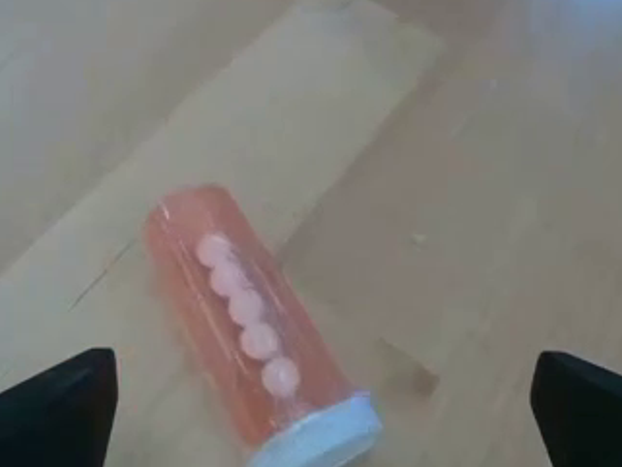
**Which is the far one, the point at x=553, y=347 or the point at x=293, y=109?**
The point at x=293, y=109.

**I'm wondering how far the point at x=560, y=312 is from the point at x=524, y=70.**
0.084 metres.

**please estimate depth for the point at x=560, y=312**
0.157 metres.

